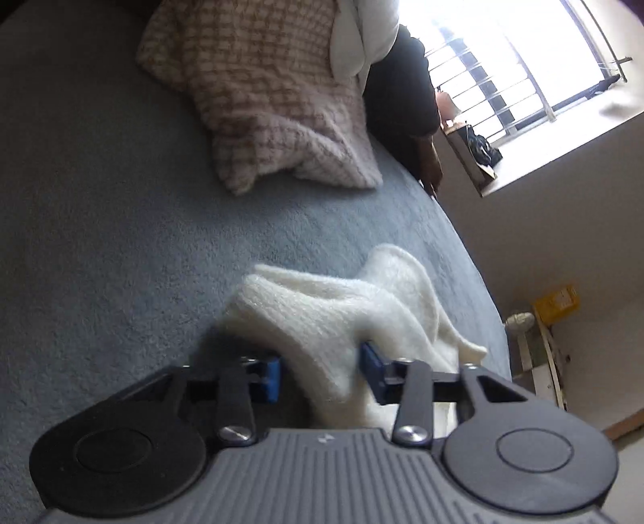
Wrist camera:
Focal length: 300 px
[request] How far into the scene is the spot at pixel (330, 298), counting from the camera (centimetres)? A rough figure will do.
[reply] 16 centimetres, roughly.
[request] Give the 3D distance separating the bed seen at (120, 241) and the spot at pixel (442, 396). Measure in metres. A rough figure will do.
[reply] Best guess: 0.15 metres.
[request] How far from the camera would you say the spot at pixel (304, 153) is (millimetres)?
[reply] Depth: 205 millimetres.
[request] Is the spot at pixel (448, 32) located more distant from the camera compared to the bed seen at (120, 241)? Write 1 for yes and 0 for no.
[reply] 1
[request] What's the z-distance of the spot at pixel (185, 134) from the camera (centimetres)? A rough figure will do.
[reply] Around 17 centimetres.
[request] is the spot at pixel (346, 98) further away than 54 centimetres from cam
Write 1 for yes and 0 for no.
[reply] 0
